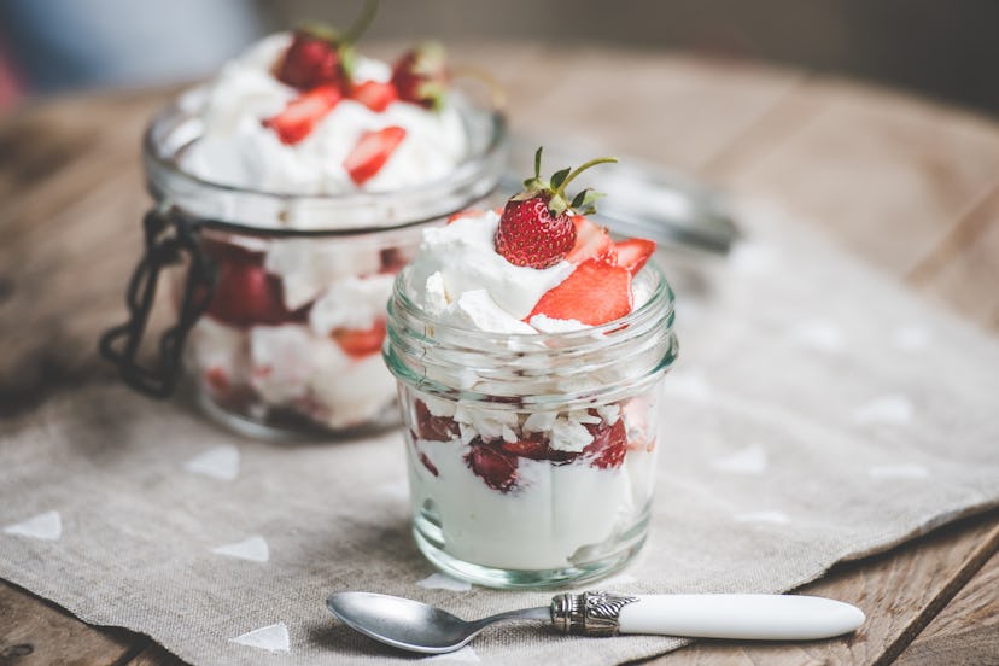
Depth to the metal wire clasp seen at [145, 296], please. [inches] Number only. 20.4
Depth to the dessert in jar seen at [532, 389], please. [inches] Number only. 16.7
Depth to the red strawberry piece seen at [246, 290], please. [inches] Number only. 20.2
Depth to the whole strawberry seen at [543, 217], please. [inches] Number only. 17.1
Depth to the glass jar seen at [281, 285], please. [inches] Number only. 20.0
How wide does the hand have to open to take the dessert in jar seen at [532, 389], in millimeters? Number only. 67
